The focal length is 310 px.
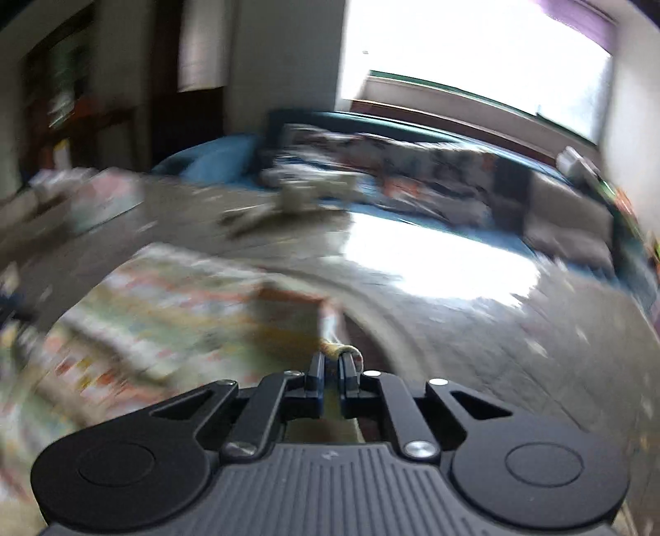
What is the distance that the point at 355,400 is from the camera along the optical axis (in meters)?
0.09

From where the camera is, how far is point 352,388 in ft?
0.32

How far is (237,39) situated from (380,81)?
1081 millimetres

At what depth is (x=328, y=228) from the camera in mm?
424

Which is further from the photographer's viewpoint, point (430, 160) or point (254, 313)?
point (430, 160)

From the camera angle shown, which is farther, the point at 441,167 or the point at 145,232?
the point at 441,167

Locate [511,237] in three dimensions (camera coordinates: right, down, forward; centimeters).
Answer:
(92.2, -24.9, 134.6)

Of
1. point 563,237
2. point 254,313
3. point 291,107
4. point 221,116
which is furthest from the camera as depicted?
point 221,116

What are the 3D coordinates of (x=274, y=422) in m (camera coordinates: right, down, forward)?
(-0.013, 0.033, 0.069)

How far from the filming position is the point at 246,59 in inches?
60.43

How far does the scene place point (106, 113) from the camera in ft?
5.40

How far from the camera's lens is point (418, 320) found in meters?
0.29

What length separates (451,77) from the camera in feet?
6.10

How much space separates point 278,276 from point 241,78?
6.366ft

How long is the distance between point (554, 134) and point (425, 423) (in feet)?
8.76

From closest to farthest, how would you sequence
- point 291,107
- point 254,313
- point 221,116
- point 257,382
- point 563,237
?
point 257,382
point 254,313
point 563,237
point 291,107
point 221,116

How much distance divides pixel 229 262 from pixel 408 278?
0.21 meters

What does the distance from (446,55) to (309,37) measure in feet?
3.78

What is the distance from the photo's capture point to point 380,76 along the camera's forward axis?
6.481 ft

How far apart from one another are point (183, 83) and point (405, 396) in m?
2.87

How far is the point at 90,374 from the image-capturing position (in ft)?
0.61

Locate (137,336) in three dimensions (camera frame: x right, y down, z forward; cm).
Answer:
(-16.8, 4.4, 23.0)
